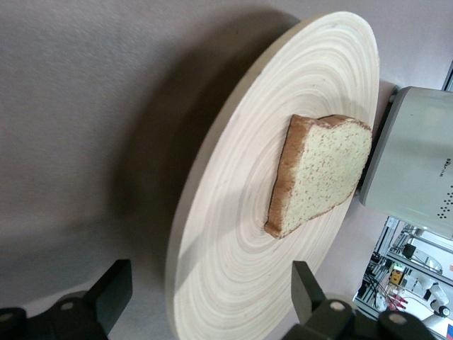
Q1. Do we move right or left to line up with the toast located at [322, 173]?
A: right B: left
A1. A: right

Q2. What's the tool-frame vertical offset between the gripper's line and the toast located at [322, 173]?
A: 5 centimetres up B: 5 centimetres down
A2. A: 5 centimetres up

Q3. Estimate the camera's range to the toast located at [322, 173].
A: 37 centimetres B: 25 centimetres C: 52 centimetres
A3. B: 25 centimetres

